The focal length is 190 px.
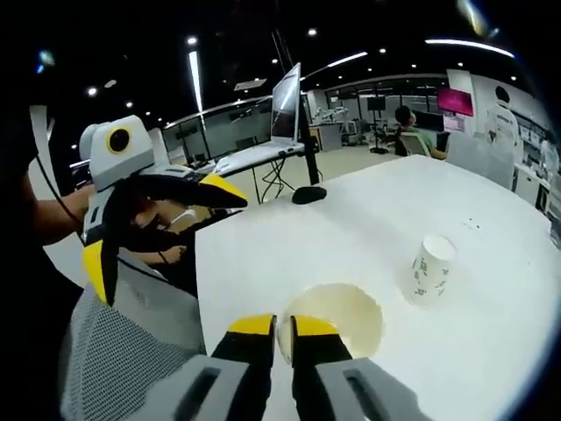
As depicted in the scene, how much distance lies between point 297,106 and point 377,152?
14.653 feet

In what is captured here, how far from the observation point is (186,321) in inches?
9.31

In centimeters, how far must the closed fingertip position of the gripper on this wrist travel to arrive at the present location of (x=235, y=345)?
6.6

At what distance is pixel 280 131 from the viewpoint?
57.7 cm

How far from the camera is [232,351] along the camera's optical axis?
6.4cm

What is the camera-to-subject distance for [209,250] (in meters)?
0.42

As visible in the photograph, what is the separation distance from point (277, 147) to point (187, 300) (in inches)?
18.05

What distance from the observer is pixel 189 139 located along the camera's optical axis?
501.3 cm

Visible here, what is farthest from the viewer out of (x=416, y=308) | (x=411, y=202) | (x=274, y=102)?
(x=274, y=102)

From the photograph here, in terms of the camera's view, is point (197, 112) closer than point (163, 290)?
No

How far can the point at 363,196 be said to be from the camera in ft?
1.59

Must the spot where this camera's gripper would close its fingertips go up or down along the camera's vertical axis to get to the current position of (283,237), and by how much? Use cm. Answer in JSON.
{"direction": "up", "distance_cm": 3.3}

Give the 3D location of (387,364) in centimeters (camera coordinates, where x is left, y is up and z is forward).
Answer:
(-12.0, -15.6, 14.0)

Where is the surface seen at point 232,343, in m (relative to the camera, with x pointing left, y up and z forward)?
(0.022, -0.053, 0.071)

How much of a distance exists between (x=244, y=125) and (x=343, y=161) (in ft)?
11.16

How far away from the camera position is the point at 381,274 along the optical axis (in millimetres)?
255

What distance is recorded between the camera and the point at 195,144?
5.13 metres

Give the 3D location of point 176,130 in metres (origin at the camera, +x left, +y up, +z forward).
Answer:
(3.463, 3.209, 4.784)

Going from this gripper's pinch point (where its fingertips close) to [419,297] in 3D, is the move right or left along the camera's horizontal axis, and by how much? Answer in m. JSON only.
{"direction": "right", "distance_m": 0.172}

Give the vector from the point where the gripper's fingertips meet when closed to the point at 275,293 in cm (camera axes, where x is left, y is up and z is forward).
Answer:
(2.0, -4.8, 14.7)

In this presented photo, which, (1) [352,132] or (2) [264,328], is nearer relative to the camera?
(2) [264,328]

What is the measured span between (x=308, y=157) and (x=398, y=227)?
0.42m

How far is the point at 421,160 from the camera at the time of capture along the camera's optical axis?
0.71 meters

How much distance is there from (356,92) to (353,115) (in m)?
0.78

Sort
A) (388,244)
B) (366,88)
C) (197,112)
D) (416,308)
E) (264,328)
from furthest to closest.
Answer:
(197,112)
(366,88)
(388,244)
(416,308)
(264,328)

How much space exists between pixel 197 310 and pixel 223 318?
0.07m

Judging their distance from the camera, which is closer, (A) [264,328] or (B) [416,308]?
(A) [264,328]
